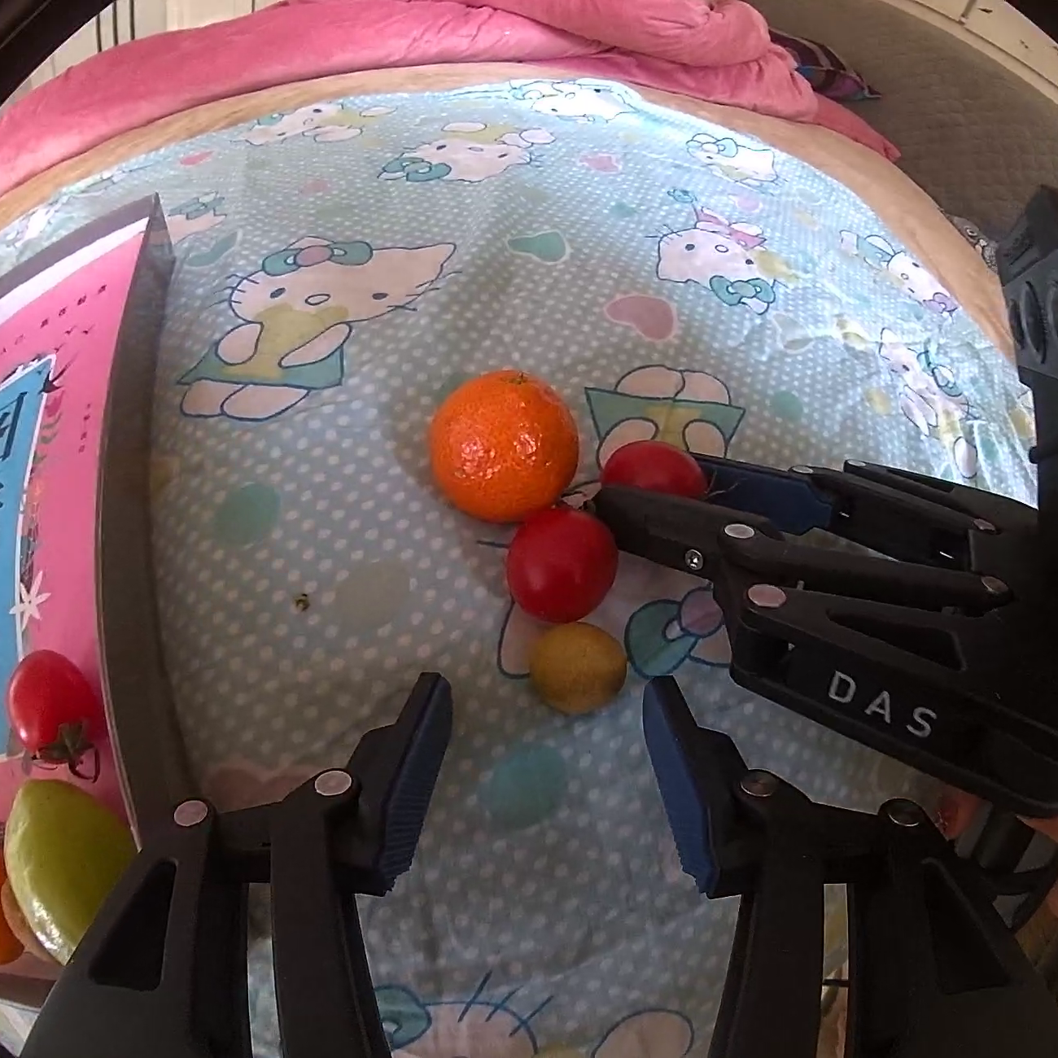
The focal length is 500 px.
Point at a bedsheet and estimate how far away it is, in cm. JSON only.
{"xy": [374, 251], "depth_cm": 18.3}
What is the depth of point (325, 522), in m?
0.132
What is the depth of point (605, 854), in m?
0.111
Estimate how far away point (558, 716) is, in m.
0.127
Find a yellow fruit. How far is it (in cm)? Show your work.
Location: (578, 662)
Edge pixels: (530, 668), (626, 668)
Apparent span = 626 − 530 = 96 px
True span ≈ 2.4 cm
Distance = focal length × true span / apparent span = 500 × 2.4 / 96 = 12.5 cm
